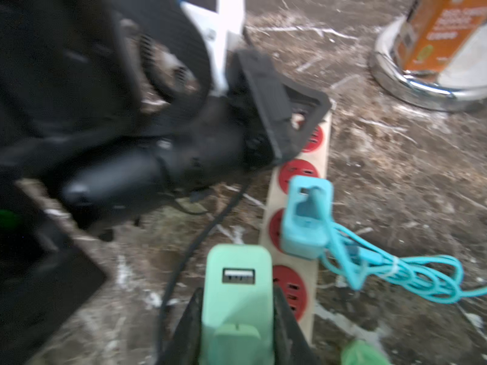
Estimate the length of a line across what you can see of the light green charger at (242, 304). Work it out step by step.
Real span ≈ 2.5 cm
Edges: (202, 304), (273, 304)
Span in pixels = 273 − 202 = 71 px
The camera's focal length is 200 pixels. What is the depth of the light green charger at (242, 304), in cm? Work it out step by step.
Distance = focal length × real span ÷ span in pixels = 200 × 2.5 ÷ 71 = 7.0 cm
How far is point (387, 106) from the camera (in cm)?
23.9
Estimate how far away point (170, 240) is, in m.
0.207
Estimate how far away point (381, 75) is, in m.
0.247
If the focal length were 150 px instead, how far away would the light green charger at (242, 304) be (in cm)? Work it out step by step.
Distance = focal length × real span ÷ span in pixels = 150 × 2.5 ÷ 71 = 5.3 cm
